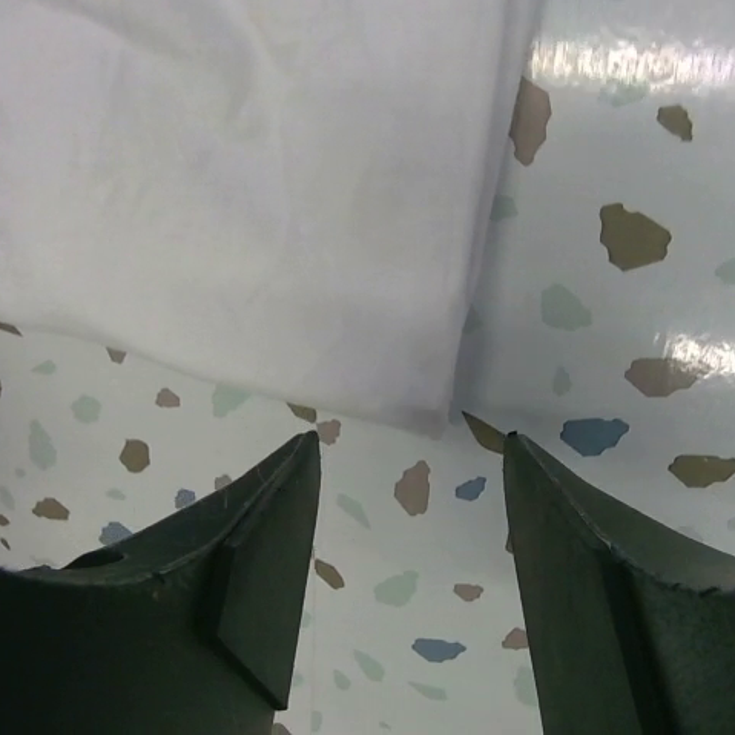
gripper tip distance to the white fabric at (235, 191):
91 mm.
